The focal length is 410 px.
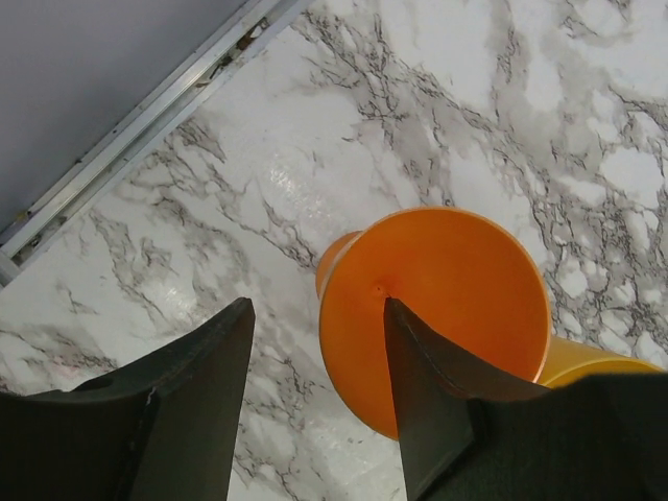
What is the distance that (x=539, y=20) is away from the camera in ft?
1.017

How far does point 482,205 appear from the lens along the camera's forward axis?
310 mm

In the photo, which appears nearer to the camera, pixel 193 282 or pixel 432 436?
pixel 432 436

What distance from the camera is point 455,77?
0.306 m

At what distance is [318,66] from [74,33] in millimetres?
152

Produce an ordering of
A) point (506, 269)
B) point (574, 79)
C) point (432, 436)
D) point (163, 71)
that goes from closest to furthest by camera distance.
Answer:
point (432, 436) → point (506, 269) → point (163, 71) → point (574, 79)

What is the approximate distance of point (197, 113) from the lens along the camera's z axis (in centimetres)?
29.2

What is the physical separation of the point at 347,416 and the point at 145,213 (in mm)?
210

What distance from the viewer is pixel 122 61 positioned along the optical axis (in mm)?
258

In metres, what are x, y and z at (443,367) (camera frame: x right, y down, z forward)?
(0.022, 0.023, 0.084)

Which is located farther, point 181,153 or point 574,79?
point 574,79

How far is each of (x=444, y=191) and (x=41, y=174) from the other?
289 millimetres

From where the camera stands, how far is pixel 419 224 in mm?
153

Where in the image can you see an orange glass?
[438,303]

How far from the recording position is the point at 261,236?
0.297m

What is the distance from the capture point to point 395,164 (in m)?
0.304

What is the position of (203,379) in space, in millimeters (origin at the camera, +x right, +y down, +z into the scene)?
(-29, 27, 89)

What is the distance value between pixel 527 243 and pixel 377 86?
166mm
